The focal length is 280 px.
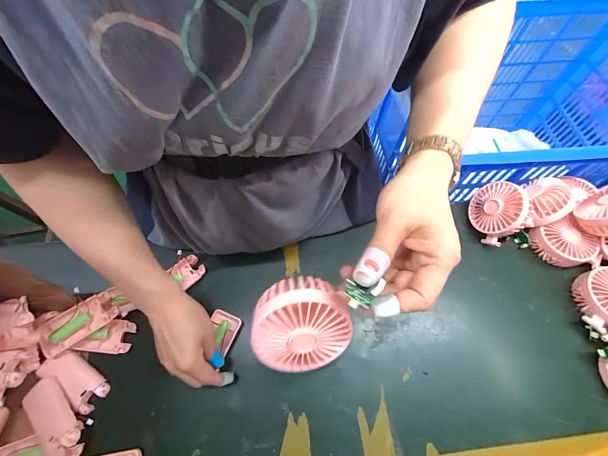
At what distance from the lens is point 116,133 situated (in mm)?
190

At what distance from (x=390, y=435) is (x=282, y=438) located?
142mm

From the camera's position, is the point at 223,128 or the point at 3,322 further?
the point at 3,322

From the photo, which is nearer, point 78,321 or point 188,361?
point 188,361

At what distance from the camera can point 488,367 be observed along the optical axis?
15.63 inches

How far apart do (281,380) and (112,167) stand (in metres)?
0.340

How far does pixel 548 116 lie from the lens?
2.964 feet

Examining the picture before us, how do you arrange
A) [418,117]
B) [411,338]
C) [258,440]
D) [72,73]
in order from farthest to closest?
[411,338]
[258,440]
[418,117]
[72,73]

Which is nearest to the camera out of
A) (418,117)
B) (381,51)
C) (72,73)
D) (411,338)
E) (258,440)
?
(72,73)

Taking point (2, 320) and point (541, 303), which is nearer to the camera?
point (2, 320)

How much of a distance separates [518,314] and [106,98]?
57.2 centimetres

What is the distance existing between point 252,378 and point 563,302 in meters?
0.500

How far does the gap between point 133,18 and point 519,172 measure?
23.69 inches

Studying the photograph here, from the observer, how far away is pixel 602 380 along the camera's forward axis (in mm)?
388

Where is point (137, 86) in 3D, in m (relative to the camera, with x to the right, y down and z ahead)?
(-0.099, -0.084, 0.166)

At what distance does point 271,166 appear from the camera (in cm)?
27.8

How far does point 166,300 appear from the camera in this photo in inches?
12.92

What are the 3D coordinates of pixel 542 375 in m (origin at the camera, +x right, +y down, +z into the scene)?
(0.337, 0.209, 0.393)

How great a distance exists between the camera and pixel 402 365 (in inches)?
15.83

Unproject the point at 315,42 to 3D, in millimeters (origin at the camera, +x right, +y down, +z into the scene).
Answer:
(7, -113, 169)

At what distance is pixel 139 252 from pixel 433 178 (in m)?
0.318

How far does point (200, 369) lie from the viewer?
0.335m

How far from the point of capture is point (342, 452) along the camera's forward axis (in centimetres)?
35.8
